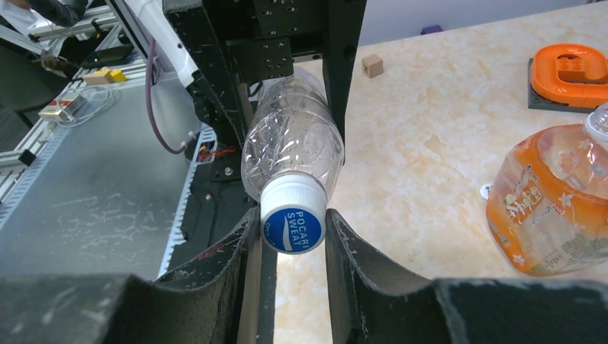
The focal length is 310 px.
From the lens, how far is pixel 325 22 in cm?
17.5

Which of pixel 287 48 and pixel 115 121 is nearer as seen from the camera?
pixel 287 48

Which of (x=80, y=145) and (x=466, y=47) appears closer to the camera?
(x=466, y=47)

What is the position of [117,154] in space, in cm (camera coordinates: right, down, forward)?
(-37.3, -3.9, 61.5)

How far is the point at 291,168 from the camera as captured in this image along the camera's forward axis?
152 mm

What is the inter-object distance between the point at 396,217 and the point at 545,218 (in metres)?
0.16

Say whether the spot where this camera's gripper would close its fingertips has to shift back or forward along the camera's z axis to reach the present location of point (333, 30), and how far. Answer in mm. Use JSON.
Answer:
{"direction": "forward", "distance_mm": 22}

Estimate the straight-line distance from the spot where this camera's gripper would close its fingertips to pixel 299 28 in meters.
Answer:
0.12

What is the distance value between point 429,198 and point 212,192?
32.7 centimetres

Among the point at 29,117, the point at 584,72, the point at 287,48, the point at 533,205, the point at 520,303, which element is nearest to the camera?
the point at 520,303

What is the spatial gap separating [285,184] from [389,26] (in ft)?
2.35

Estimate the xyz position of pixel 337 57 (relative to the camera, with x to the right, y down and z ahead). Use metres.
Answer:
(0.019, -0.068, 0.182)

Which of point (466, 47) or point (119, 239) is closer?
point (119, 239)

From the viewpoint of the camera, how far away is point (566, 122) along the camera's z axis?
1.490ft

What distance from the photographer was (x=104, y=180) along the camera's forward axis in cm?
57.1

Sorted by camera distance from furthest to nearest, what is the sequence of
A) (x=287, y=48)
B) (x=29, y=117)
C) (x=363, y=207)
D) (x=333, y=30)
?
(x=29, y=117), (x=363, y=207), (x=287, y=48), (x=333, y=30)

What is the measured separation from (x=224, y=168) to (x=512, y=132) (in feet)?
1.49

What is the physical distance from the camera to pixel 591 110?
45.2cm

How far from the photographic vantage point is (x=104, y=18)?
1.08 m

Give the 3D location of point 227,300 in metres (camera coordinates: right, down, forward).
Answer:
(-0.016, 0.027, 0.066)

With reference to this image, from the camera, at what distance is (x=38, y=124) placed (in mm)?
758

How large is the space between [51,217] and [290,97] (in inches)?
22.36

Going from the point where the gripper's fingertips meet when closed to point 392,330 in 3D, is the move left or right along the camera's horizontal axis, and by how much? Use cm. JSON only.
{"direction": "right", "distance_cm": 1.9}

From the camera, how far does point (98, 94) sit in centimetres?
78.7

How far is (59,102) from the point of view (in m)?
0.75

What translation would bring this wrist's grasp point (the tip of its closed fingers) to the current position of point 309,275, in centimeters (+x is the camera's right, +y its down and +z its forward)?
(1.0, 10.6, 23.8)

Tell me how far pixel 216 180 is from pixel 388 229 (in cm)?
28.2
